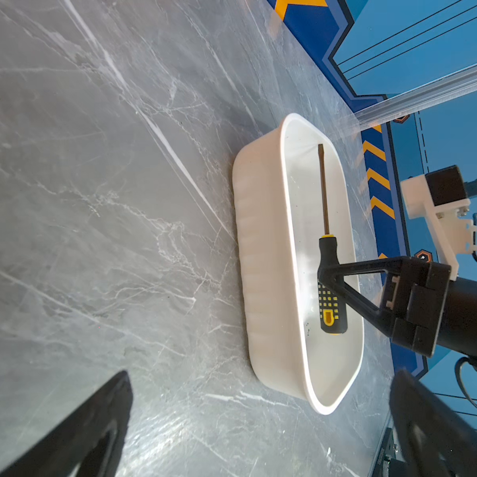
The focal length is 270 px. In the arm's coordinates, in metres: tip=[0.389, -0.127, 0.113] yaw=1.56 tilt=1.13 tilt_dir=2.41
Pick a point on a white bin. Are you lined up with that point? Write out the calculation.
White bin: pixel (262, 255)
Going straight down, the gripper lands at: (113, 362)
Gap right in the picture ≈ 0.095 m
Gap up in the picture ≈ 0.068 m
Picture right, in the arm's axes = (cos(yaw), sin(yaw)) = (cos(1.56), sin(1.56)) = (0.011, 1.000)
Picture up, in the arm's axes = (-sin(yaw), cos(yaw)) = (-1.000, 0.011)
Move = gap right · picture right + gap up · picture up = 0.095 · (0.011, 1.000) + 0.068 · (-1.000, 0.011) = (-0.067, 0.096) m
Target = tip + move = (0.389, -0.127) + (-0.067, 0.096) = (0.322, -0.031) m
Length of the move = √((-0.067)² + 0.096²) = 0.117 m
Lined up (within 0.02 m)? 0.117 ≥ 0.02, so no
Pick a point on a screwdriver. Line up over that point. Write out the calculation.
Screwdriver: pixel (324, 193)
Going straight down, the gripper lands at: (113, 362)
Gap right in the picture ≈ 0.176 m
Gap up in the picture ≈ 0.144 m
Picture right, in the arm's axes = (cos(yaw), sin(yaw)) = (cos(1.56), sin(1.56)) = (0.011, 1.000)
Picture up, in the arm's axes = (-sin(yaw), cos(yaw)) = (-1.000, 0.011)
Move = gap right · picture right + gap up · picture up = 0.176 · (0.011, 1.000) + 0.144 · (-1.000, 0.011) = (-0.142, 0.178) m
Target = tip + move = (0.389, -0.127) + (-0.142, 0.178) = (0.247, 0.051) m
Length of the move = √((-0.142)² + 0.178²) = 0.228 m
Lined up to begin with (within 0.02 m)? 0.228 ≥ 0.02, so no
